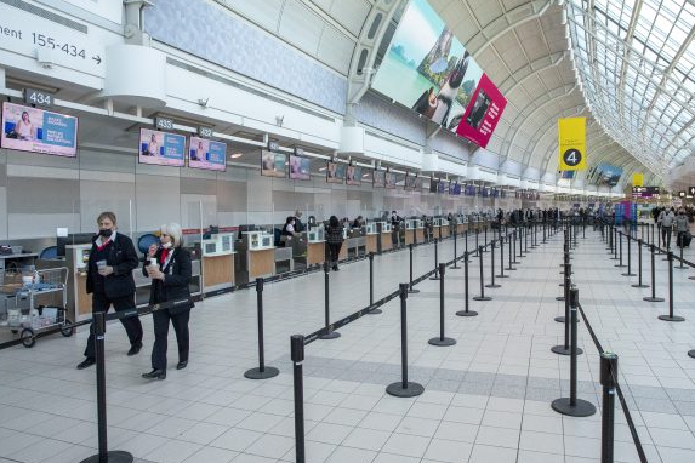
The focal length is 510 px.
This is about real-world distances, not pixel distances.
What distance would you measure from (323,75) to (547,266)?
874 cm

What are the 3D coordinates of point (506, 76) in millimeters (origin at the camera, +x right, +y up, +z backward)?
(9822, 9538, -31828)

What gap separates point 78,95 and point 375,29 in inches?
404

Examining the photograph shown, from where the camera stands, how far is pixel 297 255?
15907 millimetres

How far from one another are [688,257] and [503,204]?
1198 inches

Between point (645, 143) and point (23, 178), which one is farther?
point (645, 143)

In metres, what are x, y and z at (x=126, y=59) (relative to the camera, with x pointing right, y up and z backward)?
(-3.36, 2.61, -7.90)

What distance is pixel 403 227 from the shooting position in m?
23.1

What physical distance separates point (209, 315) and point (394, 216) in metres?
14.4

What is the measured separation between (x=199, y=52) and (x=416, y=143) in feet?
47.7

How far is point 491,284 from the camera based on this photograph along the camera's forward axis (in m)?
11.4

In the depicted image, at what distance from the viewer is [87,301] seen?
27.0ft

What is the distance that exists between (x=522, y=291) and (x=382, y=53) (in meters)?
9.35

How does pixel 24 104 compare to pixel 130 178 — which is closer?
pixel 24 104

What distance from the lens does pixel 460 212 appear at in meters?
35.0

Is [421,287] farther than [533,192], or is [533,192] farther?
[533,192]

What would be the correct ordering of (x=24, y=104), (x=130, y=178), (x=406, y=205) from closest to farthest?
(x=24, y=104) < (x=130, y=178) < (x=406, y=205)

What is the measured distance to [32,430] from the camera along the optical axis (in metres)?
4.21

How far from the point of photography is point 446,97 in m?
22.5

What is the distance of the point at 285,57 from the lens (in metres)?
13.2

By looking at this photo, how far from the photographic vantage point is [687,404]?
443cm

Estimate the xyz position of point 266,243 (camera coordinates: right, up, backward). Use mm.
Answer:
(-2094, -303, -13249)

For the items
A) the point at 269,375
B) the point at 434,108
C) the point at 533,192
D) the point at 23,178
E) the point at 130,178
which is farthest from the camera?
the point at 533,192
